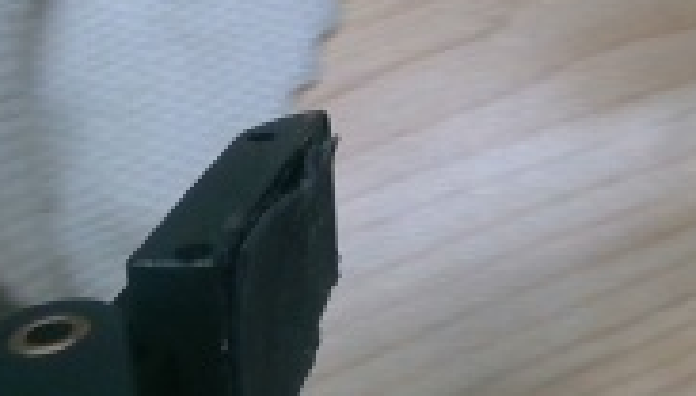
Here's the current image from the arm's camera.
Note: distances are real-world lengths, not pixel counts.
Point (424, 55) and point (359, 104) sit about 18 millimeters from each other.
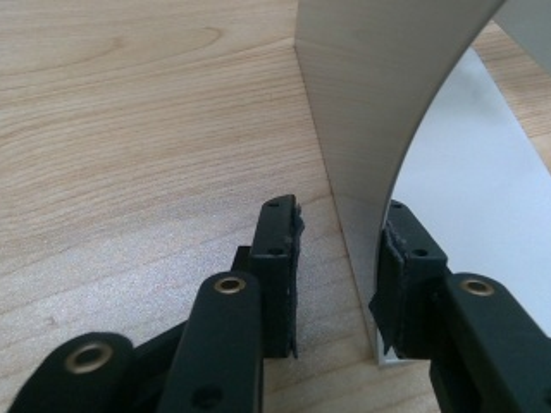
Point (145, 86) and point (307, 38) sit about 65 millimeters from each other.
